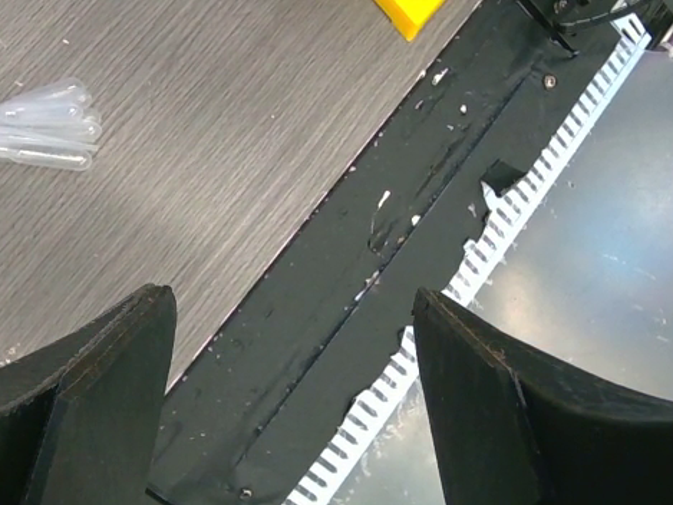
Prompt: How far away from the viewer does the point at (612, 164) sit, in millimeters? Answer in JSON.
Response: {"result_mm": 442}

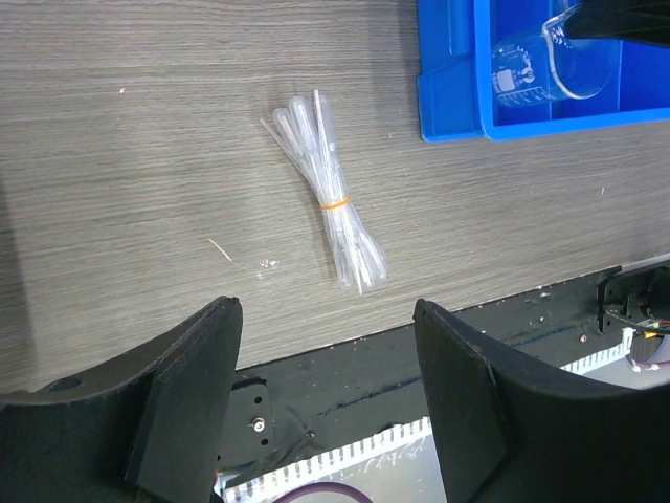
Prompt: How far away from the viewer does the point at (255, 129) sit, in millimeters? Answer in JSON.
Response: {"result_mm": 305}

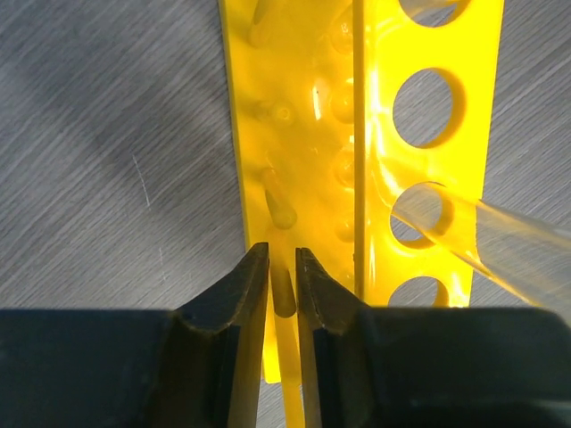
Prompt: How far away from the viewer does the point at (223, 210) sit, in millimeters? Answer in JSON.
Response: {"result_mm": 193}

